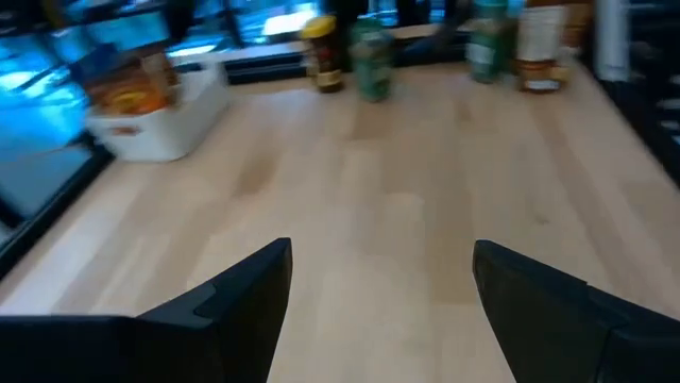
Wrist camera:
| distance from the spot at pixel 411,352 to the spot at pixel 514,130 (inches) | 12.0 |
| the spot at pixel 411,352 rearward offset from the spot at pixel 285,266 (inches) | 6.5 |
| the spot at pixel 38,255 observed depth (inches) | 16.3 |
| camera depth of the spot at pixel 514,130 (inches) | 16.7 |
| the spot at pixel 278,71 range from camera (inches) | 24.8 |
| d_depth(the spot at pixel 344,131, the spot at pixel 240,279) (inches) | 16.2 |
